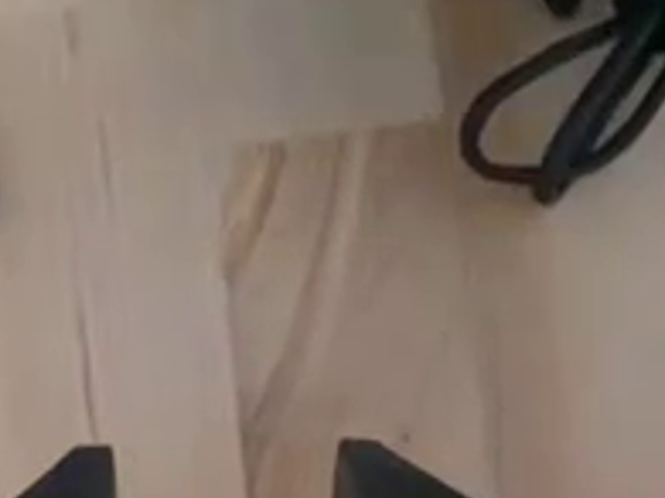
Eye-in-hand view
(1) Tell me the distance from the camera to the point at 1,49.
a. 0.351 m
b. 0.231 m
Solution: b
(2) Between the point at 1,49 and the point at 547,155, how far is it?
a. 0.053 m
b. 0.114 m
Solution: b
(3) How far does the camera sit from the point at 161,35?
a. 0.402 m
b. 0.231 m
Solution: b
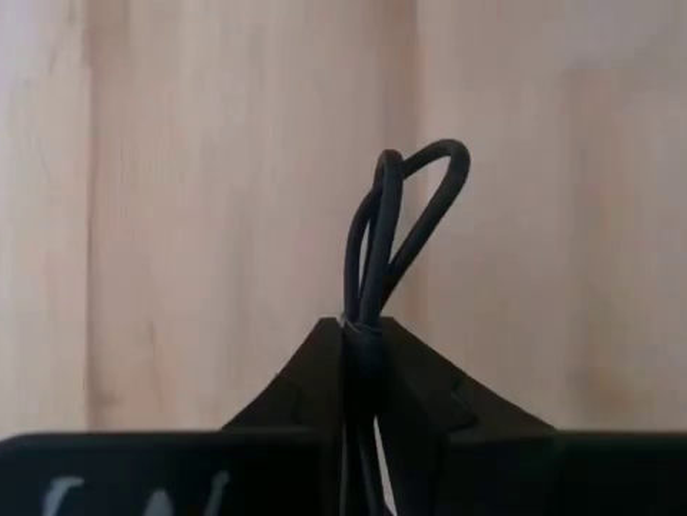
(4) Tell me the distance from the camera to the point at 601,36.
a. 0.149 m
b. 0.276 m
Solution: a
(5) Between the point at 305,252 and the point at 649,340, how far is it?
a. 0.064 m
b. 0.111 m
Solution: b
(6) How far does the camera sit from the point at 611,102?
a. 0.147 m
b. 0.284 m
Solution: a
